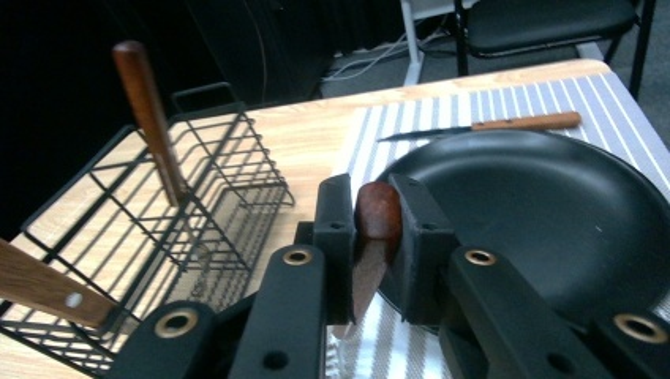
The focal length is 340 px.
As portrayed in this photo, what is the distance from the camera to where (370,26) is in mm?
2048

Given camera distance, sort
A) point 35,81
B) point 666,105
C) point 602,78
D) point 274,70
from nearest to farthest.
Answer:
point 602,78 → point 35,81 → point 666,105 → point 274,70

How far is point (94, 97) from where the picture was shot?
124.8 centimetres

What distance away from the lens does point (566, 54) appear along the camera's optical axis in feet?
4.750

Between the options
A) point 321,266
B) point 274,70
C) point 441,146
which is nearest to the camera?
point 321,266

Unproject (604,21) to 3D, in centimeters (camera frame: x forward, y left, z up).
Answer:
(80.1, -63.4, 39.5)

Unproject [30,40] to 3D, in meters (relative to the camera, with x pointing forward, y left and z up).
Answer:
(1.055, 0.937, 0.460)

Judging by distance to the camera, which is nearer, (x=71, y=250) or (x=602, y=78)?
(x=602, y=78)

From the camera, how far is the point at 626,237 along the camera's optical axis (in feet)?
0.751

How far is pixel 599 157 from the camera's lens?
270mm

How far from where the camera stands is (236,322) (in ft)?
0.214

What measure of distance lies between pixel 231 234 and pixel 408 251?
1.061 feet

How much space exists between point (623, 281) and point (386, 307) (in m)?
0.150

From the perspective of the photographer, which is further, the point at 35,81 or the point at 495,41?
the point at 35,81

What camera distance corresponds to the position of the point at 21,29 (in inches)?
40.45

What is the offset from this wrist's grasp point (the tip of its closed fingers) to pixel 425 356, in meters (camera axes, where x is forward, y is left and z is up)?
(0.113, -0.051, -0.104)

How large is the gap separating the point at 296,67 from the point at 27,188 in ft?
3.812

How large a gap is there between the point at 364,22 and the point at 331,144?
1842mm

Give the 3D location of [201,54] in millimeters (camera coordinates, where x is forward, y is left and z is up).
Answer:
(1415, 550, 558)

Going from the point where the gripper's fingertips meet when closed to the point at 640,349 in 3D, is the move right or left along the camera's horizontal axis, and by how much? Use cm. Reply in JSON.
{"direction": "right", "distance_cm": 3.6}

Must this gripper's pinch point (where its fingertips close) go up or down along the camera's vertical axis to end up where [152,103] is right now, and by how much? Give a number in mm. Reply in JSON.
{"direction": "up", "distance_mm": 51}

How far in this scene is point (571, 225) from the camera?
0.833 feet

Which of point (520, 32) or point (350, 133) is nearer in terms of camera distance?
point (350, 133)

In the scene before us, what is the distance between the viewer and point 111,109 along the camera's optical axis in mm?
1316

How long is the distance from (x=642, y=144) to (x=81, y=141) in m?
1.492

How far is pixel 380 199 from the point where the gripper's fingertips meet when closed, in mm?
22

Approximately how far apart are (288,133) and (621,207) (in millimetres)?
388
